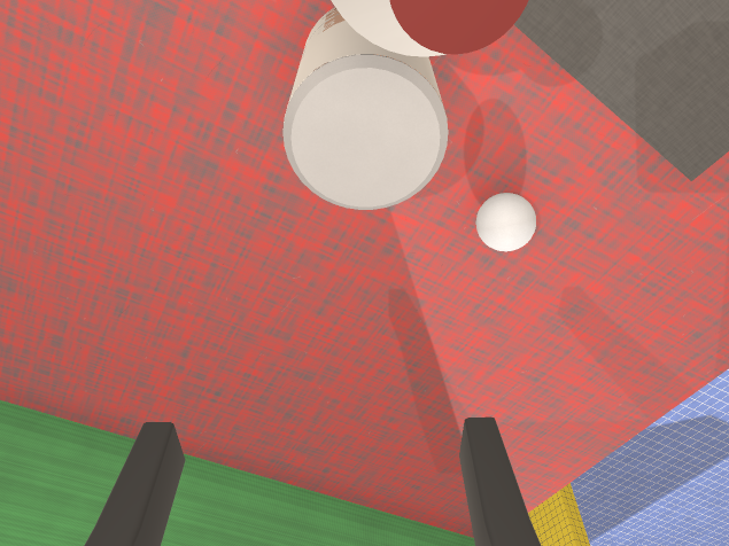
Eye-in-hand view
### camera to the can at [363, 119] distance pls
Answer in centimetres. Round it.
24

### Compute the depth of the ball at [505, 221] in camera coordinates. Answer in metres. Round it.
0.36

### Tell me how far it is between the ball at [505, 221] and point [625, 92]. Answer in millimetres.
106

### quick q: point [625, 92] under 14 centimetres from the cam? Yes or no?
no

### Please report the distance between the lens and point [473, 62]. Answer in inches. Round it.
13

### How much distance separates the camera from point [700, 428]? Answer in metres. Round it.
1.60

